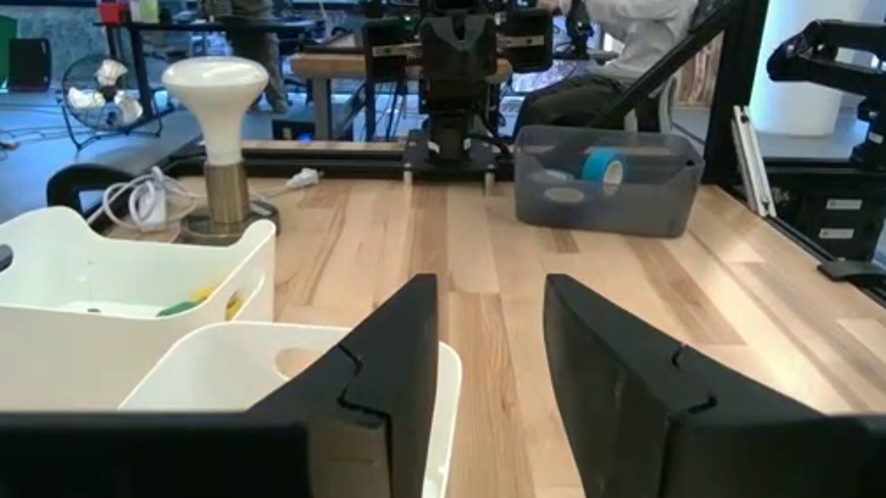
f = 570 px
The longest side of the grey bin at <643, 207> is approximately 18.5 centimeters.
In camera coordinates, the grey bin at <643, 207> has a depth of 59.1 centimeters.
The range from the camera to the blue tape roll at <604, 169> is 63.6 centimeters.
